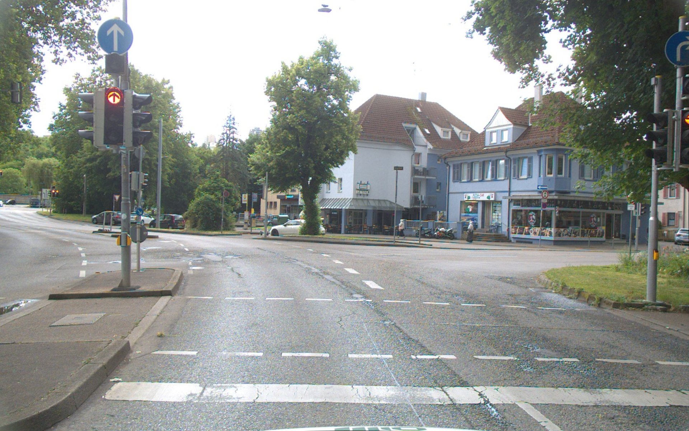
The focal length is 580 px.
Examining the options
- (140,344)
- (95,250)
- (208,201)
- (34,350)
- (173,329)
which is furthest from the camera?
(208,201)

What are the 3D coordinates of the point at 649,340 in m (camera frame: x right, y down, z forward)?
(4.01, 1.63, 7.76)

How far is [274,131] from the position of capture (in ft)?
115

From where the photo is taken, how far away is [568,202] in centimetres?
4420

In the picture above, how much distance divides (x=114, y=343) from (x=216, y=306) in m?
3.23

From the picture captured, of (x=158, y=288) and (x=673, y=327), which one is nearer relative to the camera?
(x=673, y=327)

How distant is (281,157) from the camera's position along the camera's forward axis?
3813 cm

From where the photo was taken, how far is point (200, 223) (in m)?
43.5

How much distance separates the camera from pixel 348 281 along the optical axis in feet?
43.5

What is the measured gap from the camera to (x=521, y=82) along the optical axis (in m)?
18.5

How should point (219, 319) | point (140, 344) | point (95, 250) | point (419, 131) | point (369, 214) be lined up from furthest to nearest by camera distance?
point (419, 131) → point (369, 214) → point (95, 250) → point (219, 319) → point (140, 344)

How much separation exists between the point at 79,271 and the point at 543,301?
436 inches

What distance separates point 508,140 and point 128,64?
42008 mm

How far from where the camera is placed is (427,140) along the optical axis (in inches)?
2397

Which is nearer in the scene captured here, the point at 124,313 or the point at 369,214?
the point at 124,313

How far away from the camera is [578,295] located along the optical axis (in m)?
12.1

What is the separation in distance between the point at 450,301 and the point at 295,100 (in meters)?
24.8

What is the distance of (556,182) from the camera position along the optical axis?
4352 cm

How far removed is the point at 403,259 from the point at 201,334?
1465 centimetres

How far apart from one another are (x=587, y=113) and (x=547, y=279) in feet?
13.4

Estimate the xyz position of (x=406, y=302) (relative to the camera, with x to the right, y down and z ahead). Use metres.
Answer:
(1.00, 1.52, 10.28)

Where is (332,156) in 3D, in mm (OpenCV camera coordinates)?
(-1204, -3623, 39459)

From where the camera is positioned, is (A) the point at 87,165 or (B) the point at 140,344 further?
(A) the point at 87,165
